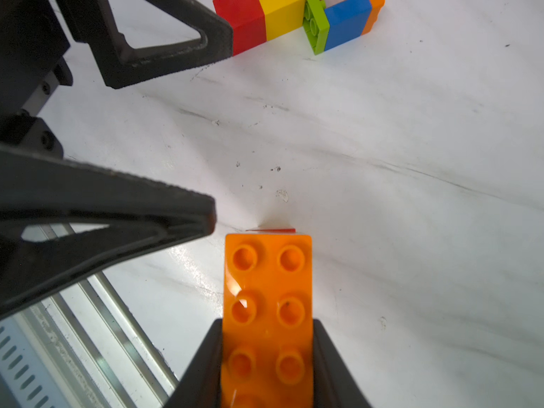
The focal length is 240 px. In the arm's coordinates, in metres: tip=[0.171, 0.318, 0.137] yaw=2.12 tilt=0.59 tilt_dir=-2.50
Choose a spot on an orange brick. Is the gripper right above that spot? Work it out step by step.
Orange brick: pixel (267, 279)
Spot straight below the gripper: (267, 337)
Gap right in the image ≈ 0.001 m
Gap up in the image ≈ 0.024 m
Image right, in the arm's axes = (cos(yaw), sin(yaw)) = (cos(2.12), sin(2.12)) = (-0.522, 0.853)
Image up, in the arm's axes = (-sin(yaw), cos(yaw)) = (-0.853, -0.522)
Move = gap right * image right + gap up * image up = 0.001 * (-0.522, 0.853) + 0.024 * (-0.853, -0.522) = (-0.021, -0.012) m
Target = tip + move = (0.171, 0.318) + (-0.021, -0.012) = (0.150, 0.306) m
Distance to move = sqrt((-0.021)^2 + (-0.012)^2) = 0.024 m
Lined up (within 0.02 m)? 0.024 >= 0.02, so no
